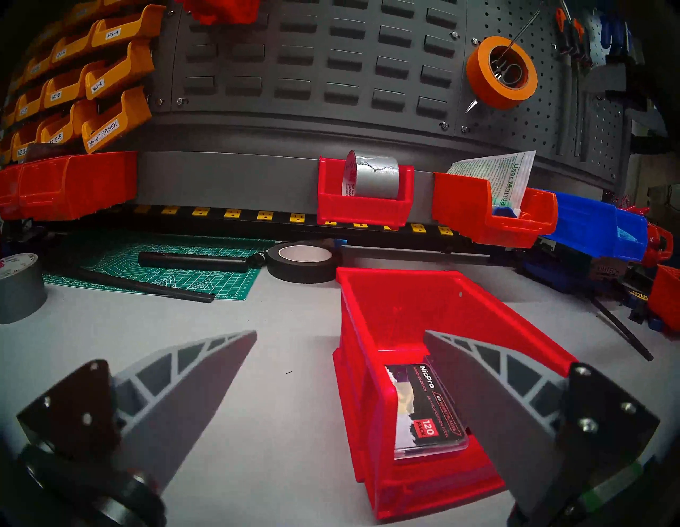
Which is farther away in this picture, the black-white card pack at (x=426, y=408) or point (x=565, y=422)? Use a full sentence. As for the black-white card pack at (x=426, y=408) and point (x=565, y=422), the farther away is the black-white card pack at (x=426, y=408).
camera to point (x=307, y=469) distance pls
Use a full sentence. Point (x=307, y=469) lies at roughly 125 millimetres from the camera.
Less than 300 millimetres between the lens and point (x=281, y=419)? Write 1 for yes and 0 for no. 1
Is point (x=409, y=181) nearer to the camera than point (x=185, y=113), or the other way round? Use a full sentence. In the depth comparison of point (x=185, y=113) and point (x=409, y=181), the closer one is point (x=409, y=181).
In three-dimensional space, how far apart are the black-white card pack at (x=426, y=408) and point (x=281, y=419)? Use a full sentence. The black-white card pack at (x=426, y=408) and point (x=281, y=419) are 90 millimetres apart.
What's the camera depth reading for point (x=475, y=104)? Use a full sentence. From the viewpoint of this photo, point (x=475, y=104) is 375 millimetres away.
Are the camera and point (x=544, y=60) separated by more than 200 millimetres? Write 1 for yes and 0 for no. 1
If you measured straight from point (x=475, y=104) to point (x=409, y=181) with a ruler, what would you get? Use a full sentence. The direct distance between point (x=475, y=104) and point (x=409, y=181) works out to 236 millimetres.
